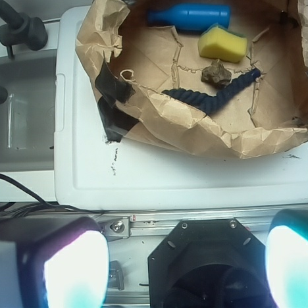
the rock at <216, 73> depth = 0.275 m
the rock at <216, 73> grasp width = 0.033 m
